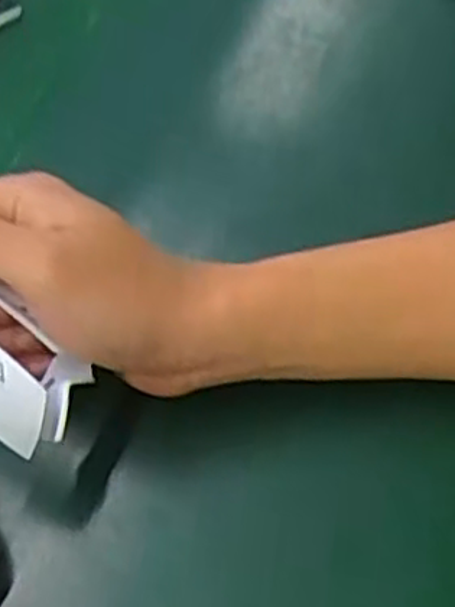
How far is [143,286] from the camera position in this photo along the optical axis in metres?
0.31

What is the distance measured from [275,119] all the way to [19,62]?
0.14 meters

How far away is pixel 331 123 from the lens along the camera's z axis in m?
0.48

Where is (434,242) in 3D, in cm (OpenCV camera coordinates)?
(7.9, -2.3, 34.3)

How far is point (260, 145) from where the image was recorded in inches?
19.52

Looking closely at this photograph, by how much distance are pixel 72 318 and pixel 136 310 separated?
0.072 feet

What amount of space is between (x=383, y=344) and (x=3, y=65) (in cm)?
27.3

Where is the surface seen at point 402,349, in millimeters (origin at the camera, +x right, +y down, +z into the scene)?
(68, 18, 347)

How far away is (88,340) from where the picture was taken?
1.048 ft

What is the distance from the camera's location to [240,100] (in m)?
0.49

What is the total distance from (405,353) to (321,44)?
19.6 cm

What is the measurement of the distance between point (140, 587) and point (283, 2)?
1.026 feet

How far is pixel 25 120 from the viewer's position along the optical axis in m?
0.50

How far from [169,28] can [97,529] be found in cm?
27.3

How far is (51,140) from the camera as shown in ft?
1.67

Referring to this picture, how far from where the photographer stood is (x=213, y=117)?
1.613ft

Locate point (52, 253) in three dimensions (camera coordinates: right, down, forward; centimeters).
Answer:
(-5.8, -1.6, 31.1)

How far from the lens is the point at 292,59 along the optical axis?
472 mm
